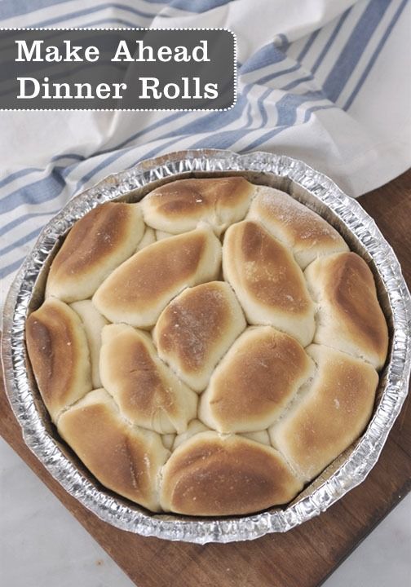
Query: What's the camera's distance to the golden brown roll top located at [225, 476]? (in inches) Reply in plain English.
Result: The estimated depth of the golden brown roll top located at [225, 476] from the camera is 26.0 inches.
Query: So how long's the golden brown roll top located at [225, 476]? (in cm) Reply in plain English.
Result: Measured along its longest side, the golden brown roll top located at [225, 476] is about 7.8 centimetres.
